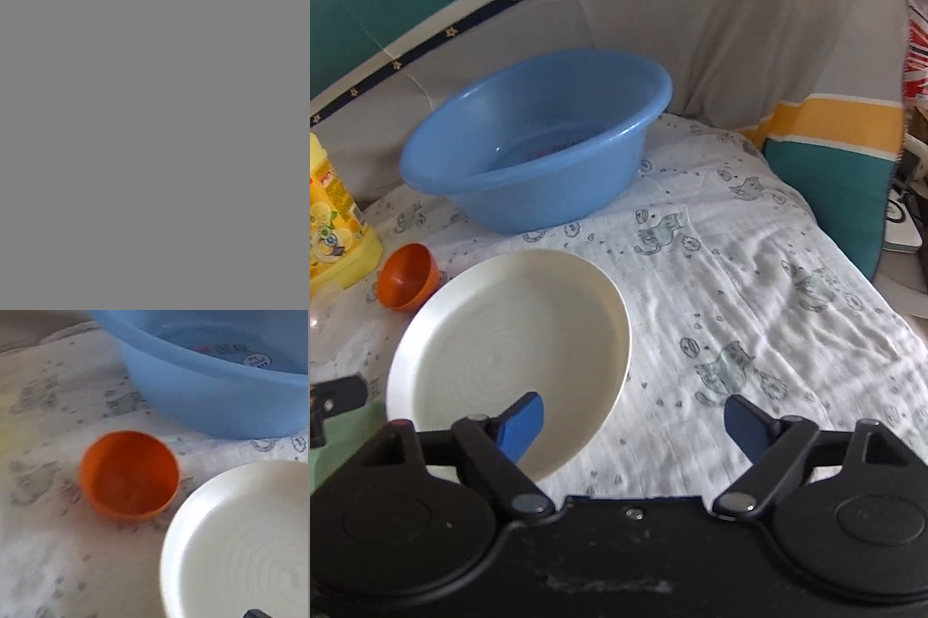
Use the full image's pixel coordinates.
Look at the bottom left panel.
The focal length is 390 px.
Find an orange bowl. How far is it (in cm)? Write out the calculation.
Location: (128, 474)
Edge pixels: (78, 477), (180, 477)
Size in the image = 180 - 78 = 102 px
True size: about 6.7 cm
Depth = focal length * true size / size in the image = 390 * 6.7 / 102 = 25.6 cm
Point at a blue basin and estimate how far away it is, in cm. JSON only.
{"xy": [233, 338], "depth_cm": 40.4}
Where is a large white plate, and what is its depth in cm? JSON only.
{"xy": [295, 568], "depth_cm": 23.8}
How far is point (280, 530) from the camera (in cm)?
25.7
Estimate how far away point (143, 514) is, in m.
0.262
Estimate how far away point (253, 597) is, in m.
0.229
